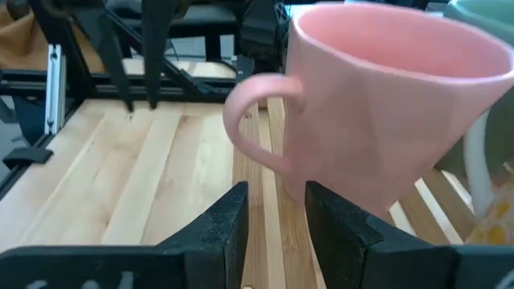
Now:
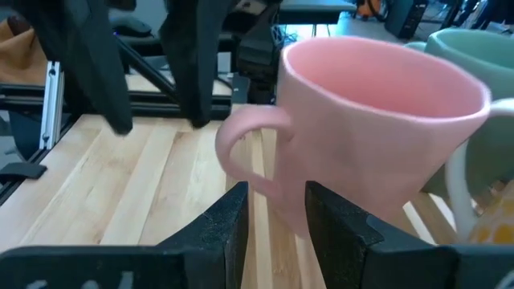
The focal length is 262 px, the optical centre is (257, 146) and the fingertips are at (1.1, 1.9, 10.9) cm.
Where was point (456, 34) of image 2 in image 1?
[479, 0]
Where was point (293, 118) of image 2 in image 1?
[305, 86]
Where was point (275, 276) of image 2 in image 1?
[285, 252]
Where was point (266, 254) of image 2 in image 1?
[275, 231]
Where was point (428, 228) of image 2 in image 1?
[441, 206]
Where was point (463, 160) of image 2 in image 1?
[483, 132]
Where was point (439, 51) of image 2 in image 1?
[461, 17]
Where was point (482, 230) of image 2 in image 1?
[500, 206]
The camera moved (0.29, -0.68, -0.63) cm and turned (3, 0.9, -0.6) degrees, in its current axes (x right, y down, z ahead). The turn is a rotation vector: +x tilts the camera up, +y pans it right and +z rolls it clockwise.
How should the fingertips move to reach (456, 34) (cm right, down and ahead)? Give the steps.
In image 1: (479, 0)
Lens distortion: small
Without the rotation = (479, 0) rotated by (-3, -0.9, 0.6) degrees = (468, 21)
Shift in y = 21 - 34 = -13 px
Pixels from centre = 21 - 146 = -125 px
Depth = (focal length * move down - pixels from centre * move ahead) / shift = (262 * (-0.68) - (-125) * (-0.63)) / (-13) = (-178.16 - 78.75) / (-13) = -256.91 / (-13) = 19.8 cm
Right of the camera: about 15.3 cm
Down from the camera: about -8.5 cm
From the fingertips = (right, down, depth) - fingertips = (15.3, -8.5, 19.8) - (1.1, 1.9, 10.9) = (14.2, -10.4, 8.9) cm
Between the fingers? no
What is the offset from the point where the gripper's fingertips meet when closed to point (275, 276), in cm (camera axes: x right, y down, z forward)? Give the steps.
In image 1: (285, 252)
Lens distortion: small
Without the rotation = (285, 252) rotated by (-3, -0.9, 0.6) degrees = (280, 268)
Shift in y = 268 - 276 = -8 px, too small to triangulate
Depth by eye: about 14.4 cm
Right of the camera = (x - centre x) * depth / focal length = (275 - 257) * 14.4 / 262 = 1.0 cm
Down from the camera = (y - centre y) * depth / focal length = (276 - 146) * 14.4 / 262 = 7.1 cm
From the fingertips = (right, down, depth) - fingertips = (1.0, 7.1, 14.4) - (1.1, 1.9, 10.9) = (-0.1, 5.2, 3.5) cm
Between the fingers? no
